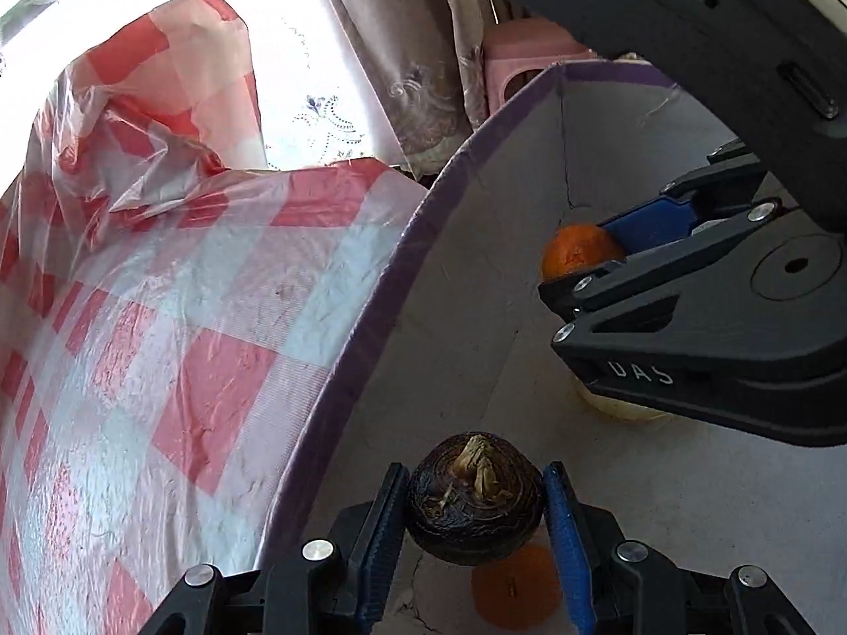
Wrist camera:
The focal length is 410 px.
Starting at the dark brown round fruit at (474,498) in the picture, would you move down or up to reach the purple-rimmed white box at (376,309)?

up

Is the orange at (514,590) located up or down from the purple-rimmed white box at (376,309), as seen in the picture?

down

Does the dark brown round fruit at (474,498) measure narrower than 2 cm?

No

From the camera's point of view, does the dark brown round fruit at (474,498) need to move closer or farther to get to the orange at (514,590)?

farther

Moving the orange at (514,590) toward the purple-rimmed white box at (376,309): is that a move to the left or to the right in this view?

left

